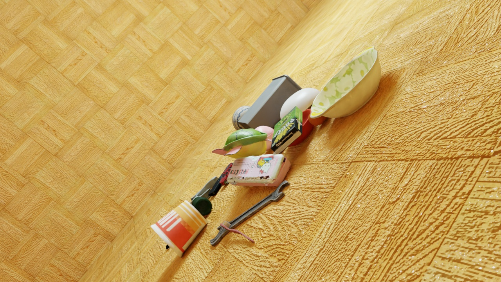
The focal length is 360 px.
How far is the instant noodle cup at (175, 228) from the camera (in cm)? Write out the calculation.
Opposite edges: (164, 242), (198, 210)
Physical size ≈ 13.3 cm
Size in pixels = √((198 − 164)² + (242 − 210)²) = 47 px
Depth = focal length × physical size / size in pixels = 360 × 13.3 / 47 = 101.9 cm
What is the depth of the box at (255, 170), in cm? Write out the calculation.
Opposite edges: (230, 169), (289, 169)
Physical size ≈ 14.6 cm
Size in pixels = 289 − 230 = 59 px
Depth = focal length × physical size / size in pixels = 360 × 14.6 / 59 = 89.1 cm
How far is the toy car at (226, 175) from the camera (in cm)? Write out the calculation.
Opposite edges: (229, 163), (224, 184)
Physical size ≈ 7.4 cm
Size in pixels = √((229 − 224)² + (184 − 163)²) = 22 px
Depth = focal length × physical size / size in pixels = 360 × 7.4 / 22 = 121.1 cm
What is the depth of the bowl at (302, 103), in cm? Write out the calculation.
Opposite edges: (279, 115), (318, 90)
Physical size ≈ 14.6 cm
Size in pixels = √((318 − 279)² + (115 − 90)²) = 46 px
Depth = focal length × physical size / size in pixels = 360 × 14.6 / 46 = 114.3 cm
